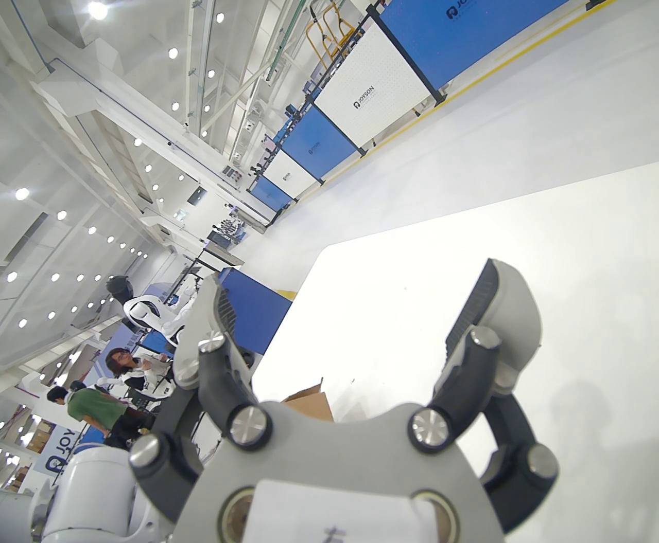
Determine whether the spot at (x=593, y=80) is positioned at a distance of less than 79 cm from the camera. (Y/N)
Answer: N
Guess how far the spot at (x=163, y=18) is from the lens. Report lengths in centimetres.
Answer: 324.3 cm
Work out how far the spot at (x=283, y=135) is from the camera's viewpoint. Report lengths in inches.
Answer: 176.7 in
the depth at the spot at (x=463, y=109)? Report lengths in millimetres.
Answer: 2400 mm
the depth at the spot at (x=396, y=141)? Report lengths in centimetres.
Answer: 337.4 cm
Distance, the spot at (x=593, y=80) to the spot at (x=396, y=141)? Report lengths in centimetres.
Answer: 224.7 cm
